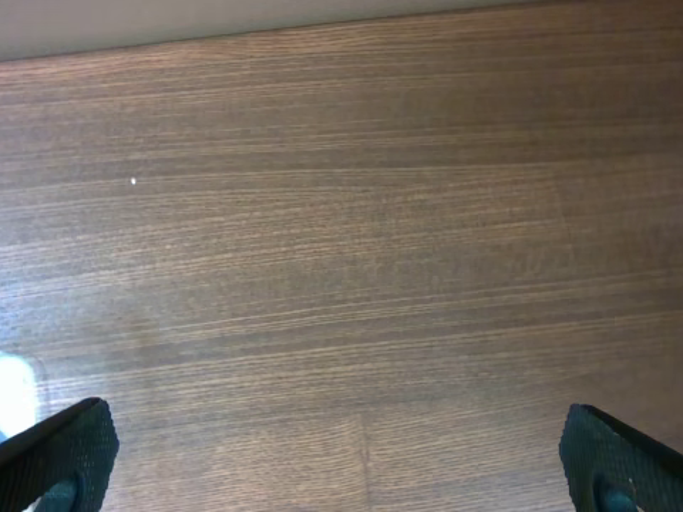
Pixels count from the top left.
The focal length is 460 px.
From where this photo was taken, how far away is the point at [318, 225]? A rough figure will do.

323 mm

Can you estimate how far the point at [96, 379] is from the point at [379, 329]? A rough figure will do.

184 mm

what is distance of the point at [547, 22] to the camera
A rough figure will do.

377 mm

